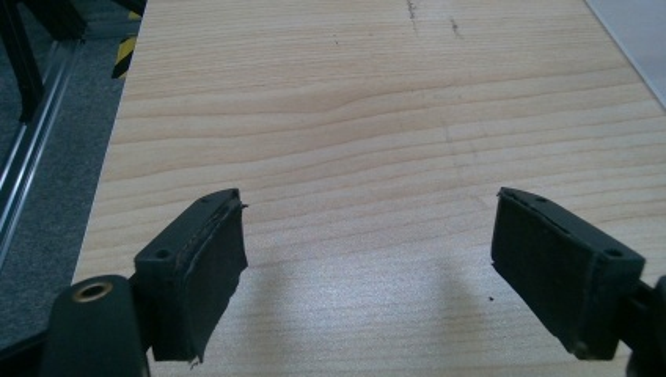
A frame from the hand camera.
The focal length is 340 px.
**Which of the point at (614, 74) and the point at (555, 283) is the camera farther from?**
The point at (614, 74)

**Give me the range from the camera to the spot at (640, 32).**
165 mm

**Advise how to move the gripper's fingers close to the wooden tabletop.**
Lower the fingers slowly and stop at light contact so they don't scratch the wood or tear their worn pads.

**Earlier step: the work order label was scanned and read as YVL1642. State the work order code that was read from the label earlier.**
The work order code read from the label was YVL1642.

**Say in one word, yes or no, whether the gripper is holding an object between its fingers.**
No

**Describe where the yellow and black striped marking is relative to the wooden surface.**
The yellow and black striped marking is next to the left edge of the wooden surface, near the top of the view.

